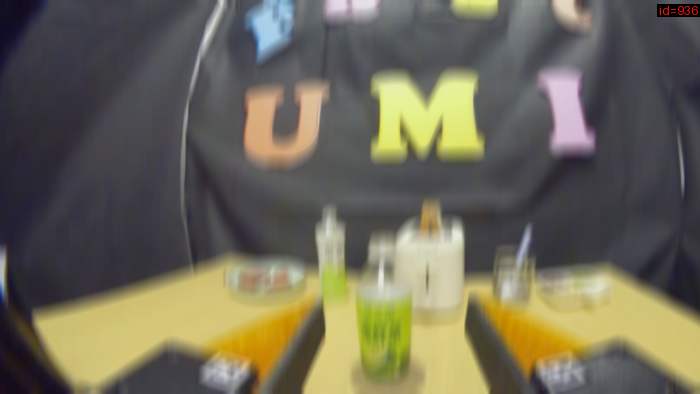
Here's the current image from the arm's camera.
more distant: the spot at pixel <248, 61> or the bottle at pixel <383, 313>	spot at pixel <248, 61>
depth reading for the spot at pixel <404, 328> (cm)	26.3
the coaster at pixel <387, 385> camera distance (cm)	25.6
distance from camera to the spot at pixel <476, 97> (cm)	67.1
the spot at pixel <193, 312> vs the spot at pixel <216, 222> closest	spot at pixel <193, 312>
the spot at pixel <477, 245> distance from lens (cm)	67.3
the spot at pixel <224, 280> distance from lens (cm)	62.8
